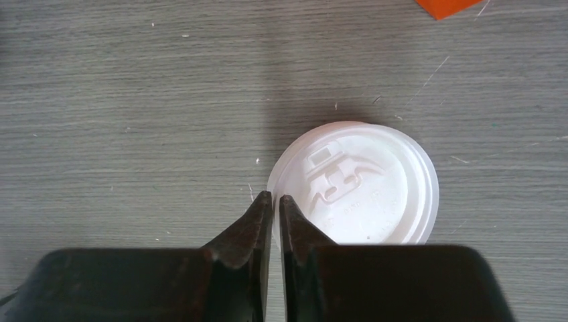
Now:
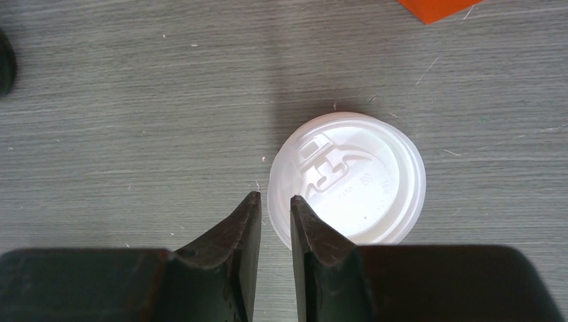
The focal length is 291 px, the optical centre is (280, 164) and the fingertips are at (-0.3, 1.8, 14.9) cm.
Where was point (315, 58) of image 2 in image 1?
[317, 54]
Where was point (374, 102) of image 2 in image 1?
[379, 103]
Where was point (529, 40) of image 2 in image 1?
[547, 41]
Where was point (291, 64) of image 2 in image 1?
[290, 59]
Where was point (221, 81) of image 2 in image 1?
[213, 75]
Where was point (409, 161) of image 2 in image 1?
[420, 173]
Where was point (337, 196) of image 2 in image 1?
[344, 211]
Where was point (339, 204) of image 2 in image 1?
[346, 219]
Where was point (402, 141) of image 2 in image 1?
[414, 151]
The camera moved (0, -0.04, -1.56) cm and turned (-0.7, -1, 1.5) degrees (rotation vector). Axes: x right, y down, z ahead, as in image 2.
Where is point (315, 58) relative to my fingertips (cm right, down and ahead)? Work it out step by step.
Same point in image 1: (317, 54)
Lens distortion: small
Without the rotation = (317, 54) rotated by (0.7, 1, -1.5) degrees = (319, 49)
Parallax in y = 49 - 58 = -9 px, too small to triangulate
Depth ≈ 18.9 cm
Right of the camera = (x - centre x) · depth / focal length = (315 - 280) · 18.9 / 291 = 2.3 cm
Down from the camera = (y - centre y) · depth / focal length = (58 - 164) · 18.9 / 291 = -6.9 cm
From the fingertips = (right, down, depth) - fingertips = (2.3, -6.9, 18.9) - (-0.3, 1.8, 14.9) = (2.6, -8.7, 4.0) cm
Between the fingers? no
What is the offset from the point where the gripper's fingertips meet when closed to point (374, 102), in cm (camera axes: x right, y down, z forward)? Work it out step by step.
Same point in image 1: (379, 103)
Lens distortion: small
Without the rotation = (379, 103) rotated by (0.7, 1, -1.5) degrees = (383, 96)
Parallax in x = 383 - 374 = 9 px, too small to triangulate
Depth ≈ 19.3 cm
Right of the camera = (x - centre x) · depth / focal length = (374 - 280) · 19.3 / 291 = 6.2 cm
Down from the camera = (y - centre y) · depth / focal length = (102 - 164) · 19.3 / 291 = -4.1 cm
From the fingertips = (right, down, depth) - fingertips = (6.2, -4.1, 19.3) - (-0.3, 1.8, 14.9) = (6.5, -5.9, 4.4) cm
Between the fingers? no
